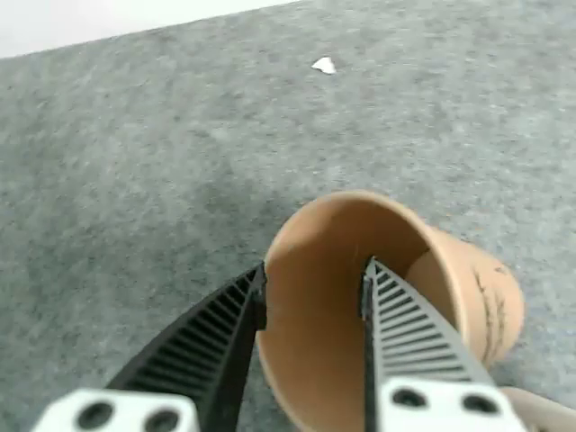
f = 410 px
the spot at pixel <462, 117> depth ... 21.7 centimeters
pixel of the small white scrap ... <323, 65>
